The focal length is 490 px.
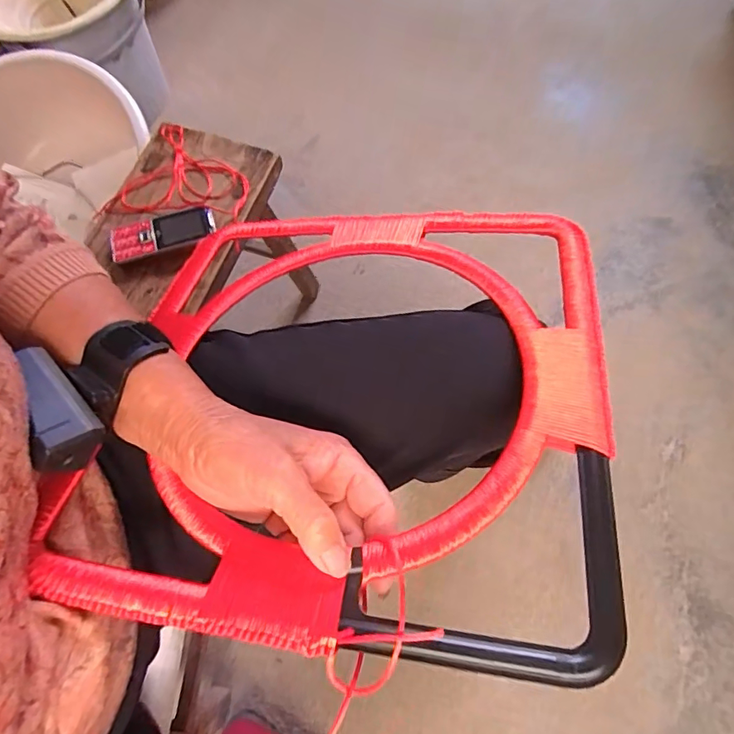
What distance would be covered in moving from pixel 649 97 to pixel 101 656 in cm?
174.8

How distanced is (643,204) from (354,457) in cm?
102.0

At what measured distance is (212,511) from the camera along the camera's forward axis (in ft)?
0.934

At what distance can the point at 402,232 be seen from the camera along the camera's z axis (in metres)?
0.411

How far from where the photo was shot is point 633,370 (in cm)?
88.1

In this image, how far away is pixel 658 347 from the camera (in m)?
0.902

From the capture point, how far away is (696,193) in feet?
3.393

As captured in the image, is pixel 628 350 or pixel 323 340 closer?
pixel 323 340

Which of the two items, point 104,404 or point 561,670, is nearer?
point 561,670

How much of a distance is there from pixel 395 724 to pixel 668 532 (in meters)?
0.508

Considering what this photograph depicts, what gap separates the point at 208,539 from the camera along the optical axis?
276 millimetres

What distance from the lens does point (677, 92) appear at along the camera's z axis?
1.368 metres

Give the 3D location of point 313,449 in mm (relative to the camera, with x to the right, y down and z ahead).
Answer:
(-30, 46, 274)

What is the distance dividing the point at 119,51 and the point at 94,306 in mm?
985

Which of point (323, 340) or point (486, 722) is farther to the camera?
point (486, 722)

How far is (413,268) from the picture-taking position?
98.9 centimetres

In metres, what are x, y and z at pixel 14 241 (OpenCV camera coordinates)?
(-0.218, -0.078, 0.303)

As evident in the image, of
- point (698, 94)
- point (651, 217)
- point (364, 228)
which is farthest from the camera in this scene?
point (698, 94)

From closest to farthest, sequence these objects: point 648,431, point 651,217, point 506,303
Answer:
point 506,303 → point 648,431 → point 651,217

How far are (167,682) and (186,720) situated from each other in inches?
7.12

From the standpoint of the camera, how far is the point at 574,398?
11.58 inches

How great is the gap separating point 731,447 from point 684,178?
0.587 meters

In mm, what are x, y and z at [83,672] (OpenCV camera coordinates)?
(-147, 158, 253)
